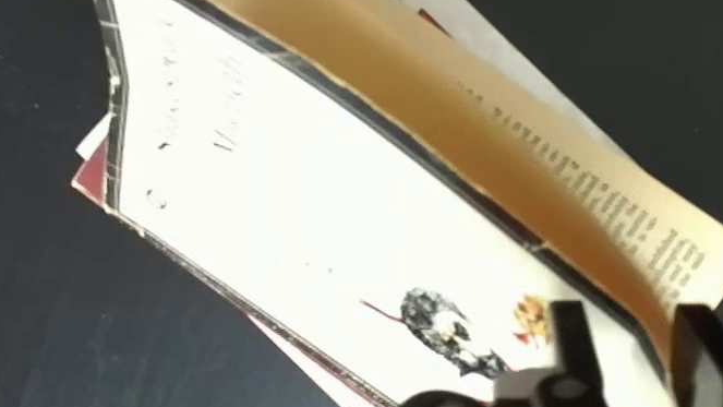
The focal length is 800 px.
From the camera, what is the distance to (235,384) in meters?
0.297

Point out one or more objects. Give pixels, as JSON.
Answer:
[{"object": "cover", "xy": [302, 177]}, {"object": "page", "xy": [638, 222]}]

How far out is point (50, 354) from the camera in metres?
0.309

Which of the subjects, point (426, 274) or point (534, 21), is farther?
point (534, 21)

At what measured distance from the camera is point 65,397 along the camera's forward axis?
1.005 ft

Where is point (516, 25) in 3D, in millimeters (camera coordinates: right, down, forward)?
(57, -64, 292)

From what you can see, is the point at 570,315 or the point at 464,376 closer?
the point at 570,315

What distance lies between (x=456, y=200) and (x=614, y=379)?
54 mm

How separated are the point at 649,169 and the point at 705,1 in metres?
0.064

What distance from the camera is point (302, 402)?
0.960 ft

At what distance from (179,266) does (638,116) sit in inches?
6.90

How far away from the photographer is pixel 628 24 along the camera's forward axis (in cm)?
28.6

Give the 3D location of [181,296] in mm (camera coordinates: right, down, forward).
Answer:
(-65, 34, 303)

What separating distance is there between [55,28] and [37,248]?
8.1 cm

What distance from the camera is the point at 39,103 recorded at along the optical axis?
12.53 inches

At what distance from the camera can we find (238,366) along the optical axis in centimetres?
29.8

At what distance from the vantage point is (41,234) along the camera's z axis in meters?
0.313

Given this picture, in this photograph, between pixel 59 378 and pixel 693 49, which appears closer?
pixel 693 49
